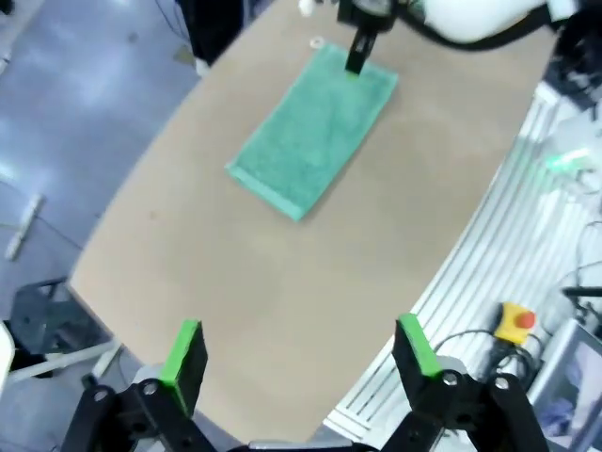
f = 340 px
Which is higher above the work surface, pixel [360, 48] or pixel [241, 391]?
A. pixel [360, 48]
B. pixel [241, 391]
A
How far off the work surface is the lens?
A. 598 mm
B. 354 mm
A
